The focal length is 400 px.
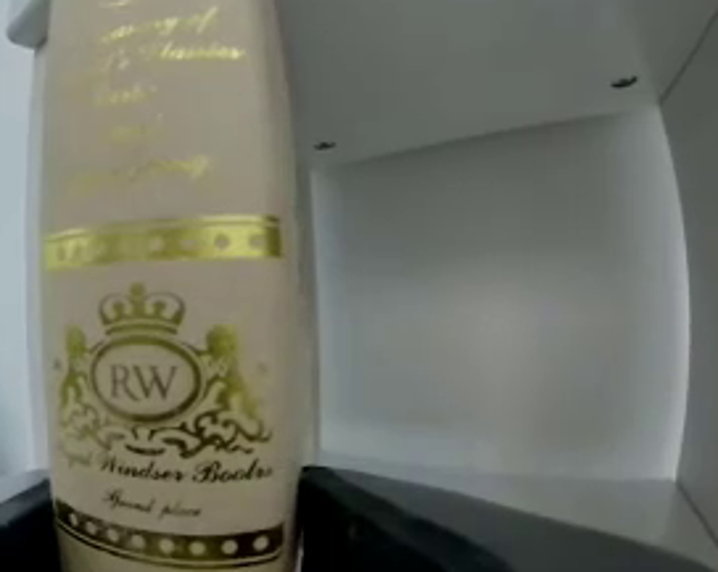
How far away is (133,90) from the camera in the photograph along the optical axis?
54 mm

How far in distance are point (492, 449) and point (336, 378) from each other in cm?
12.9

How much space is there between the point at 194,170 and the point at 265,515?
59 mm

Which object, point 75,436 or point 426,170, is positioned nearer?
point 75,436

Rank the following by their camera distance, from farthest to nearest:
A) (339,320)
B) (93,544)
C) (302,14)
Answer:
(339,320), (302,14), (93,544)

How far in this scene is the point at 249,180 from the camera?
0.061 metres

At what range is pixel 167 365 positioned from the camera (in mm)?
54

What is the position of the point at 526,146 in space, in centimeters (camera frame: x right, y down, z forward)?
(11.9, -9.3, 28.1)

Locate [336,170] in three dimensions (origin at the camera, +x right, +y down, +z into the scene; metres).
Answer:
(-0.015, -0.095, 0.328)

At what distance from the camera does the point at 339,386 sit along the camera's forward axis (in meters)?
0.332

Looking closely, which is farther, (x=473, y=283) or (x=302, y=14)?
(x=473, y=283)

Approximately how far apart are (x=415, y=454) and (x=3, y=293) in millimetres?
819

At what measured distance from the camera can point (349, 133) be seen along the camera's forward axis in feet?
0.839

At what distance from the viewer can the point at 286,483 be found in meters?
0.068

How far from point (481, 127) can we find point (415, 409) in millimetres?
203

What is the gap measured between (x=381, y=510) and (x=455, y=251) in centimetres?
24.8

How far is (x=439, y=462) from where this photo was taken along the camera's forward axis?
30.2cm

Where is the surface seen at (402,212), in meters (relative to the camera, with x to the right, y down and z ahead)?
(0.034, -0.055, 0.313)

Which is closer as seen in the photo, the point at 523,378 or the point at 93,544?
the point at 93,544

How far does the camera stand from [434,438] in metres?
0.305

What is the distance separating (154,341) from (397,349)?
27.2cm

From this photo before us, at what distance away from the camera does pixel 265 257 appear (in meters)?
0.063

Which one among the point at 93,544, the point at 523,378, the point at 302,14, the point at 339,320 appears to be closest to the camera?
the point at 93,544
